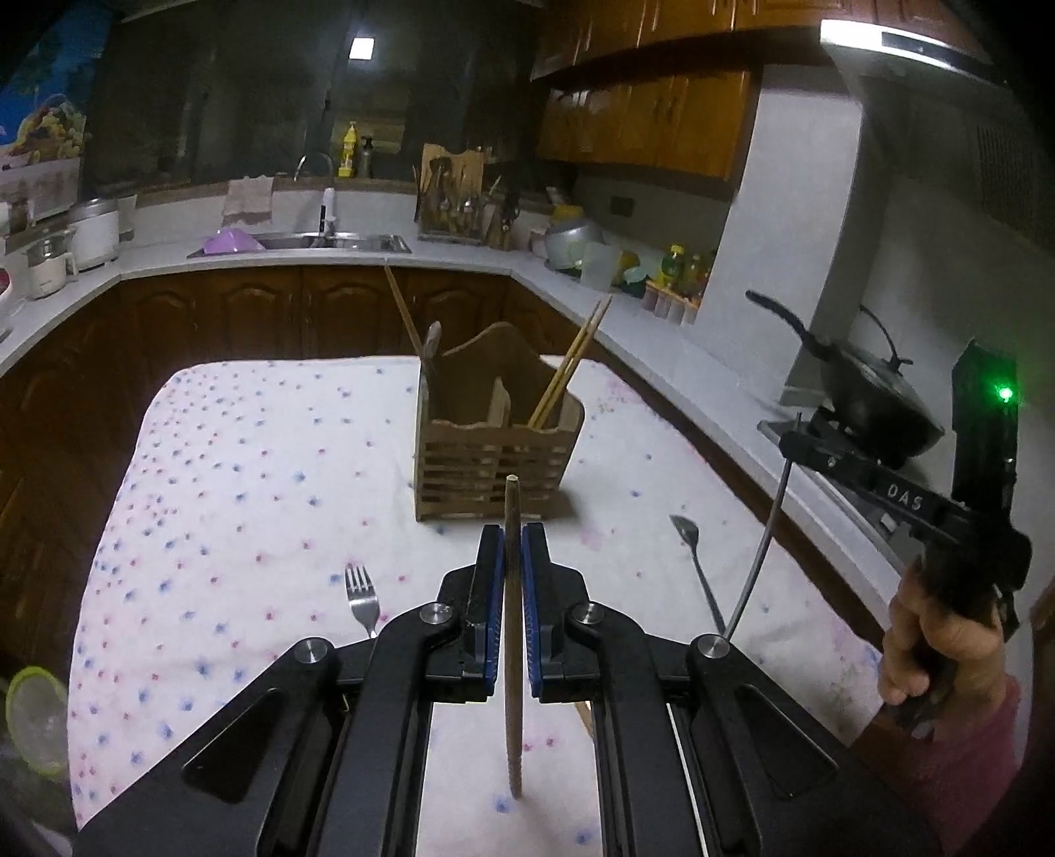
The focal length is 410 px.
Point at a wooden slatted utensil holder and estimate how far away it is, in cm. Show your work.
Location: (467, 456)
Edges: (417, 421), (583, 421)
Size in the image = 583 - 417 = 166 px
Physical size ≈ 14.8 cm
Distance = focal length * physical size / size in the image = 410 * 14.8 / 166 = 36.6 cm
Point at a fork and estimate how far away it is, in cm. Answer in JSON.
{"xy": [364, 605], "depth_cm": 29.4}
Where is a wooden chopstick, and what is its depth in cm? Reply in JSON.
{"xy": [584, 340], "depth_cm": 38.9}
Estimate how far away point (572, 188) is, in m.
1.86
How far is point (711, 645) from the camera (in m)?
0.06
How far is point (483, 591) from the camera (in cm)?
8.3
